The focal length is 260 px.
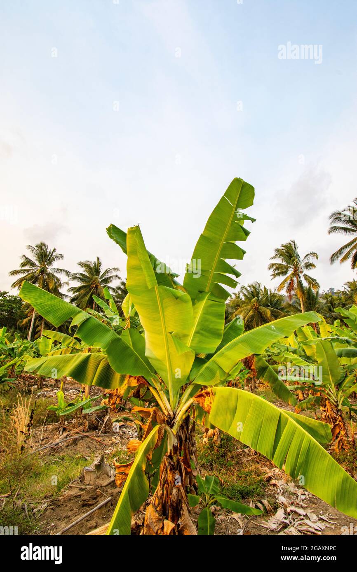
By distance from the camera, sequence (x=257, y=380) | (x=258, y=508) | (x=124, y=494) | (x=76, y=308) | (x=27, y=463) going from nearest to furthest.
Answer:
(x=124, y=494) < (x=76, y=308) < (x=258, y=508) < (x=27, y=463) < (x=257, y=380)

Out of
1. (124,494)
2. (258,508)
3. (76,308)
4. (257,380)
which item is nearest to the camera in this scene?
(124,494)

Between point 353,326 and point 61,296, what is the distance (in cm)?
3003

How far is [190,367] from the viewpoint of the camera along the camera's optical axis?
275cm

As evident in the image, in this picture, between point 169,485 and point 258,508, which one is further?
point 258,508

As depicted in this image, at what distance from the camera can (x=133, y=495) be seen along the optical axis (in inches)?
93.6

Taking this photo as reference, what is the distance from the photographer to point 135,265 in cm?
270

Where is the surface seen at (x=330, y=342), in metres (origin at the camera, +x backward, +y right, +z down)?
(-5.75, 3.39, 1.25)

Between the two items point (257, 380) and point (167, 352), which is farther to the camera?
point (257, 380)

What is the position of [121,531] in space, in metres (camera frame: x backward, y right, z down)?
(-2.15, -0.48, 2.05)

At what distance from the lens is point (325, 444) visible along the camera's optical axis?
620 cm

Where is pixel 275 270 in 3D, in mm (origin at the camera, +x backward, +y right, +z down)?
(-31656, 11851, -1845)

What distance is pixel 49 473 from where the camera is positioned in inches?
189

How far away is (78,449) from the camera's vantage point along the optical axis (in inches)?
234

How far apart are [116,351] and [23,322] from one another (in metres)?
32.8

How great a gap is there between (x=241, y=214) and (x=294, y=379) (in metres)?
3.71

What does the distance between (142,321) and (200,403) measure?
1.13 m

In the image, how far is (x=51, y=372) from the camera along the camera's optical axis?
3006mm

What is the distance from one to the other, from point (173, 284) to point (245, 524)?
351cm

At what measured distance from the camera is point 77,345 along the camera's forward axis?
200 inches

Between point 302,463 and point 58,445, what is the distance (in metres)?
5.67

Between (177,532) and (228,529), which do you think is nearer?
(177,532)

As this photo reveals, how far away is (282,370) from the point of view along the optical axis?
704 centimetres
